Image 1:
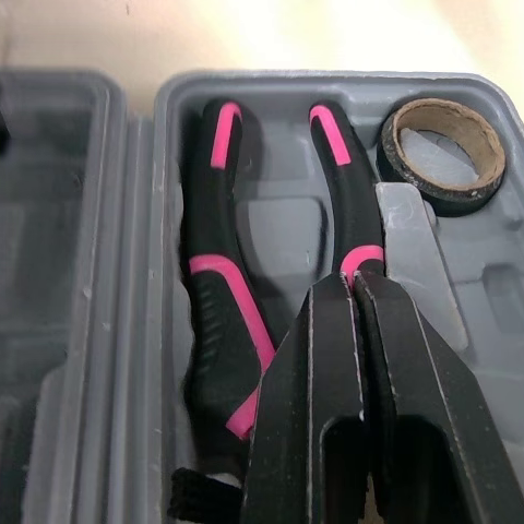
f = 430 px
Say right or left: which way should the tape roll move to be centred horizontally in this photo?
left
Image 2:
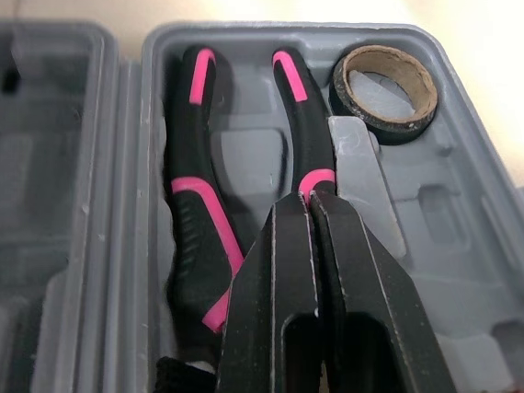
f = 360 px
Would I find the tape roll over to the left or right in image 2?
right
